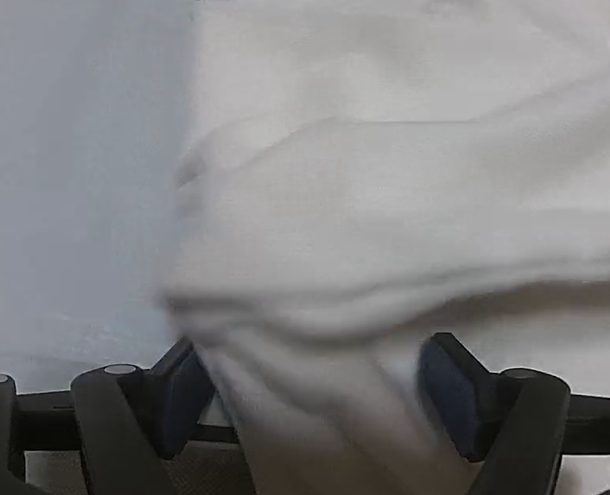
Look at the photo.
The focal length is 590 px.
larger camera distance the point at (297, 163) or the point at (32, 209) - the point at (32, 209)
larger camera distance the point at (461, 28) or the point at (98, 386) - the point at (461, 28)
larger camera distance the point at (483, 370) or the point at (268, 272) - the point at (268, 272)
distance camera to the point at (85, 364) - 15.1 centimetres
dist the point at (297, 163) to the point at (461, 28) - 7.9 centimetres
